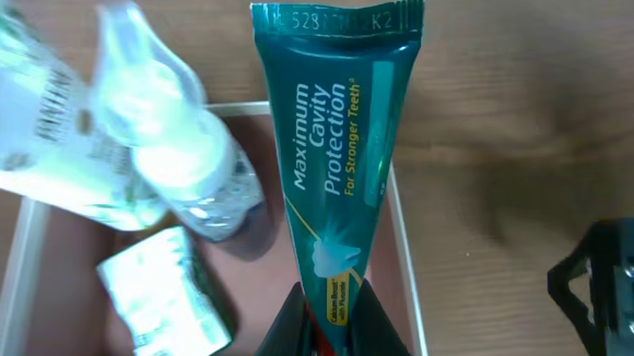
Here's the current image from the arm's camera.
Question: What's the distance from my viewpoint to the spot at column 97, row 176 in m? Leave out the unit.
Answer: 0.168

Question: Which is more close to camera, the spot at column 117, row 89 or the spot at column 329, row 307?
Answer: spot at column 329, row 307

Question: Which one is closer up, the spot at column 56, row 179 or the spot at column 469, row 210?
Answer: spot at column 56, row 179

